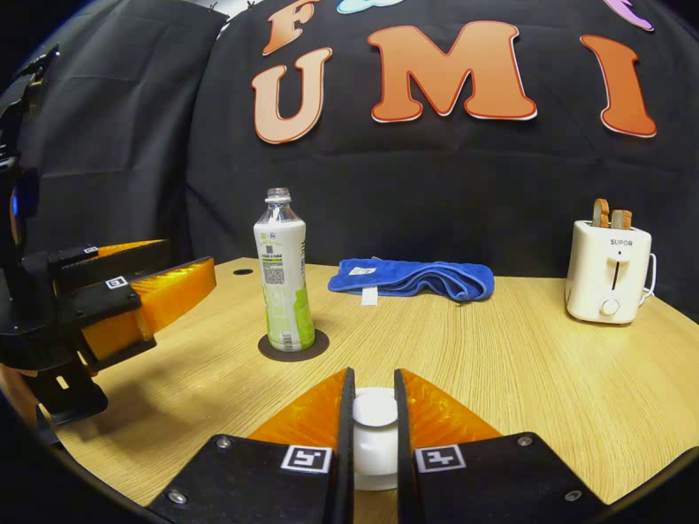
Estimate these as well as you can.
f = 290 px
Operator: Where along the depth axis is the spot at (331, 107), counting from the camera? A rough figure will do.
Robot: 60 centimetres
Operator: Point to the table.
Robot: (555, 383)
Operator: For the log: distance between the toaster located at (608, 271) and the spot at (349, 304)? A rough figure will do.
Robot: 43 centimetres
